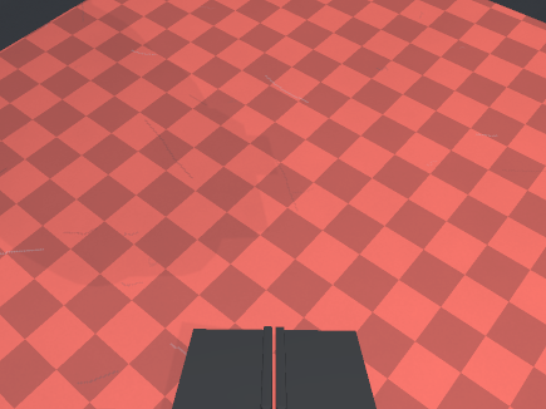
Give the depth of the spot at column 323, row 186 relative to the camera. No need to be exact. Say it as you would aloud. twenty-one centimetres
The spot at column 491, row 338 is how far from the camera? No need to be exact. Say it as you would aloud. seventeen centimetres
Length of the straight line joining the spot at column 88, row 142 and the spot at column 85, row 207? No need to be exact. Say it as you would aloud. three centimetres
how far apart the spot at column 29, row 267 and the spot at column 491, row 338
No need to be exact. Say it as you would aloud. fifteen centimetres
